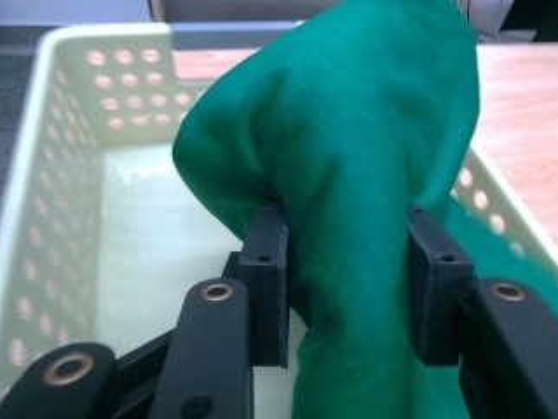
the pale perforated basket at x=58, y=112 depth value (millimetres) ... 197
the green cloth at x=346, y=138 depth value (millimetres) ... 84
point x=415, y=288 depth (millimetres) ... 79
measured depth of point x=138, y=184 (millimetres) ... 255
viewer distance to point x=239, y=21 (millimetres) ... 1519
